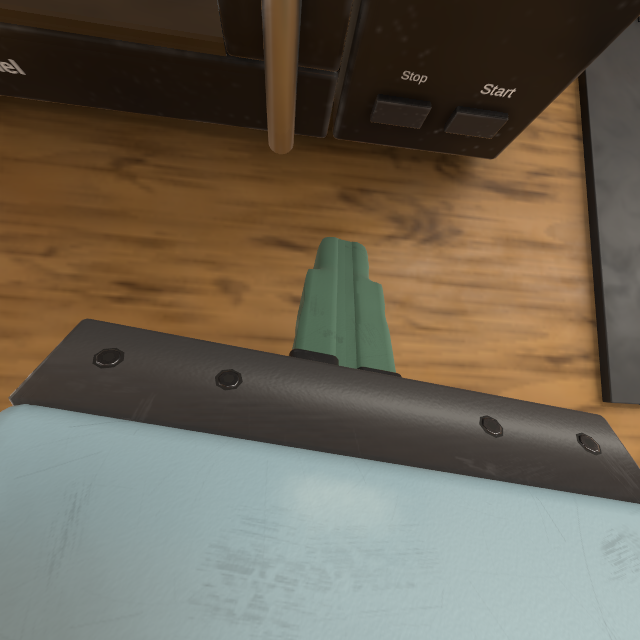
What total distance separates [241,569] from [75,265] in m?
0.217

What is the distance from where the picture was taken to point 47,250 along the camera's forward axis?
0.649 ft

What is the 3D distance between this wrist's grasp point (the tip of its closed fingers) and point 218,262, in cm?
9.3

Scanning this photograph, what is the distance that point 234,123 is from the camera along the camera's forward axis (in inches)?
8.02

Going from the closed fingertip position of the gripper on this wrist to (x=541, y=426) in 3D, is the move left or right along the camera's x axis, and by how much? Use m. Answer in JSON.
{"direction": "right", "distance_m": 0.036}

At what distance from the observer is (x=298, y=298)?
8.30 inches

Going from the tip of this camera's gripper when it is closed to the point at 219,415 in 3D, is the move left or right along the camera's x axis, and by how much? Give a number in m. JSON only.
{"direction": "left", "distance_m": 0.025}

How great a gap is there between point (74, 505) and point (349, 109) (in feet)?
0.683

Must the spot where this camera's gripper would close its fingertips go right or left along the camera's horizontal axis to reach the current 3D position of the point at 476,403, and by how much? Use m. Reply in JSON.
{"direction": "right", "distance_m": 0.023}

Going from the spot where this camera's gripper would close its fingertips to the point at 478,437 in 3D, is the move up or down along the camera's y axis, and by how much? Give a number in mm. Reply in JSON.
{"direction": "down", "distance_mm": 49}

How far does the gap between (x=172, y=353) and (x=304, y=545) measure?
39mm

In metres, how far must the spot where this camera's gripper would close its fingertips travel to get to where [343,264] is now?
0.024

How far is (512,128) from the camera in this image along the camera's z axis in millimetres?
195

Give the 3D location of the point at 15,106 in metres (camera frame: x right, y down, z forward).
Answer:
(-0.188, -0.132, 0.209)

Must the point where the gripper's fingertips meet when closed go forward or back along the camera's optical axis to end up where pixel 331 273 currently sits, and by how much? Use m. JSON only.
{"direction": "back", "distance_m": 0.032}

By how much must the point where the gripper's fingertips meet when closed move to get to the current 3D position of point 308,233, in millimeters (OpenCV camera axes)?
(-16, -29, 68)

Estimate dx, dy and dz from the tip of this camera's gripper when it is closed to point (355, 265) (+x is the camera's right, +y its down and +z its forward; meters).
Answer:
(0.005, 0.006, -0.022)

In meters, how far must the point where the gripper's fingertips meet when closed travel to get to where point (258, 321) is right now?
0.077

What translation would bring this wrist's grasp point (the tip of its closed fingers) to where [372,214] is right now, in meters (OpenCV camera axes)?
(0.027, -0.044, 0.075)

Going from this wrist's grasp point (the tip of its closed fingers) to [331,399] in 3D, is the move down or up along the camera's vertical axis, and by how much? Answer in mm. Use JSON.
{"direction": "down", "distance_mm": 41}
